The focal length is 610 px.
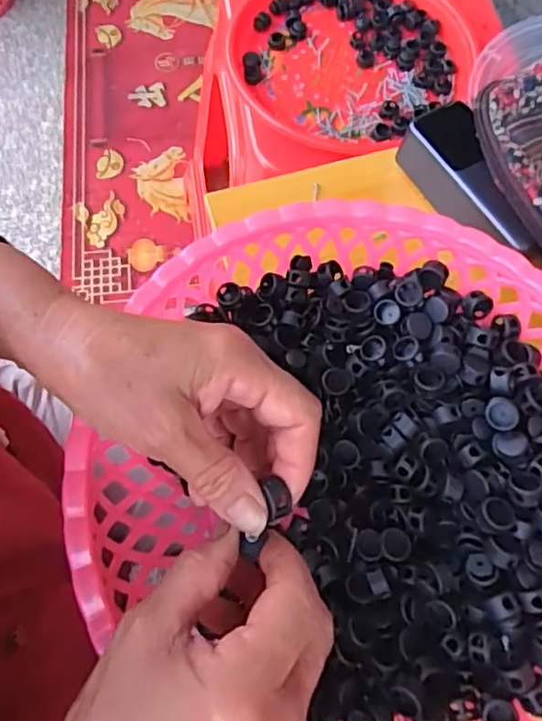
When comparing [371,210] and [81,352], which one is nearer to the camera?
[81,352]

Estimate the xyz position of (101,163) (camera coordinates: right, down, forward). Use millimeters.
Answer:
(-310, -363, 1040)

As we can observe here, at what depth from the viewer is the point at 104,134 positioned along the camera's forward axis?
1.054 meters

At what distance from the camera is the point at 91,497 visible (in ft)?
1.082

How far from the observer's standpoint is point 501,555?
0.357 metres

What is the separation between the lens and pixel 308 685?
0.815 ft

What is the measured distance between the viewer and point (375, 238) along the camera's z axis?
15.40 inches

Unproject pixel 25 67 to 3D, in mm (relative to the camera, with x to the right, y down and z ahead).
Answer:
(-493, -588, 1094)

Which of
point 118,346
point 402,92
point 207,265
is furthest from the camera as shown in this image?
point 402,92

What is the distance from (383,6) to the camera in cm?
58.6

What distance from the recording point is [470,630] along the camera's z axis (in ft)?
1.185

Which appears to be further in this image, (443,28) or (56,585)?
(443,28)

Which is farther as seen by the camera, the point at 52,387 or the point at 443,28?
the point at 443,28

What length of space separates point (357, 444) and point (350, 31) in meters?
0.427

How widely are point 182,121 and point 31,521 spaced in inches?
34.96

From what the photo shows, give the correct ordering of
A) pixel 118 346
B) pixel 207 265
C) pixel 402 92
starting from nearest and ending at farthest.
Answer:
1. pixel 118 346
2. pixel 207 265
3. pixel 402 92

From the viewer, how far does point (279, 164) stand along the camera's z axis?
1.806ft

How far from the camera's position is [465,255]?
38.3 centimetres

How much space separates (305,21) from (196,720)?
59.2 cm

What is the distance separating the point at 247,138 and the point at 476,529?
0.373 meters

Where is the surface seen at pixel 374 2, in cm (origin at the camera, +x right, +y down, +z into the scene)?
(10.7, -37.2, 58.7)

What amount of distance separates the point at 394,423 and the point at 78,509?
0.186 m

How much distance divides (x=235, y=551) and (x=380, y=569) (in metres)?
0.133
